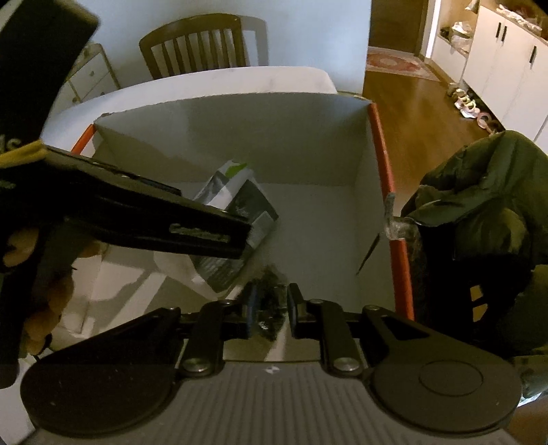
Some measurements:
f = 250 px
Order the brown slatted wooden chair at 199,45 and the surface at 417,317 by distance to the camera: which is closest? -> surface at 417,317
Determine whether the surface at 80,82 is positioned at a distance of less than 390 millimeters from the camera. Answer yes or no. -> No
Need depth of the surface at 362,119 from the camera. I need it in millimetres. -> 186
Which has the larger distance to the camera, the dark green jacket at 486,192 or the surface at 337,282? -> dark green jacket at 486,192
Determine whether the surface at 384,195 is positioned farther from the camera than the surface at 176,62. Answer yes or no. -> No
Checking: how far is the surface at 319,17 from my camera right now (millimetres)? -> 803
How far is the brown slatted wooden chair at 199,45 located from the dark green jacket at 486,192 (millimetres)? -> 1131
